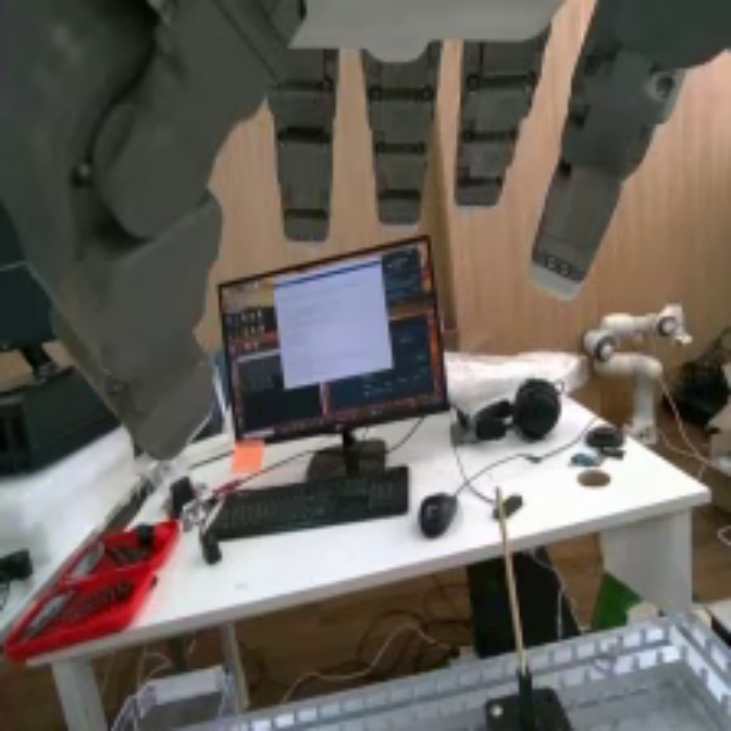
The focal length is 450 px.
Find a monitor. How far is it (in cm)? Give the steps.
Position in the image: (354, 341)
Endpoints: (229, 361), (440, 335)
Span in the image = √((440 - 229)² + (361 - 335)²) = 213 px
True span ≈ 52.3 cm
Distance = focal length · true span / span in the image = 450 · 52.3 / 213 = 110.5 cm
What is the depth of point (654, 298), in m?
2.618
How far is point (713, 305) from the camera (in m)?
2.659
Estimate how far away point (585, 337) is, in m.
2.479
